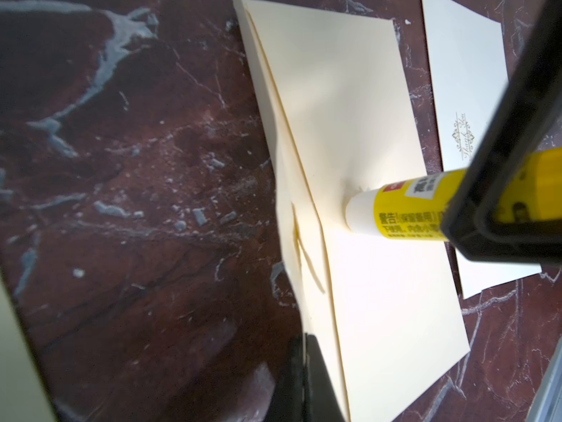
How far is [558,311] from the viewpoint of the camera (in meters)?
0.207

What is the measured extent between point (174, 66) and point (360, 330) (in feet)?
0.499

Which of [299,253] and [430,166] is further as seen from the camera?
[430,166]

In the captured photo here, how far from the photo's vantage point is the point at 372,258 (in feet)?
0.444

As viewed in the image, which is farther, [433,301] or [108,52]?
[433,301]

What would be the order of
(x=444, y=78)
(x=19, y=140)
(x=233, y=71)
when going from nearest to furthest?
1. (x=19, y=140)
2. (x=233, y=71)
3. (x=444, y=78)

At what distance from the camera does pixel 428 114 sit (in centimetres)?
16.5

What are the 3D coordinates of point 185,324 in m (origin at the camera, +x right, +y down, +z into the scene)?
(-0.039, 0.043, 0.102)

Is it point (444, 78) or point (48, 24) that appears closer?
point (48, 24)

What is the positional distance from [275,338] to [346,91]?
5.22 inches

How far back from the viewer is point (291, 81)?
12.8 centimetres

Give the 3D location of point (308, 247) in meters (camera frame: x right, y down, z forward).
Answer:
(0.015, 0.017, 0.123)

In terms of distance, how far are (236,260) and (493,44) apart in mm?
290

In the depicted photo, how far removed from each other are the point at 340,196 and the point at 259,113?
0.059 meters

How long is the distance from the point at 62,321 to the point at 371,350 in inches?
5.40

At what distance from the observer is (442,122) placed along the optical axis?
0.551ft

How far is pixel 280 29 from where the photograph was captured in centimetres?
12.9

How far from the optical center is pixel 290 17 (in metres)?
0.131

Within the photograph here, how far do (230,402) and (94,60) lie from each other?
141 mm

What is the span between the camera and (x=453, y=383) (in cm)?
15.1

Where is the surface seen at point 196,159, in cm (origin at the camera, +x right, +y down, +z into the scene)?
(-3.7, -2.1, 10.9)

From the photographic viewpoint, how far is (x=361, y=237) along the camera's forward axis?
0.134m

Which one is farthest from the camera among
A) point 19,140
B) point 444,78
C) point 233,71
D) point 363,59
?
point 444,78
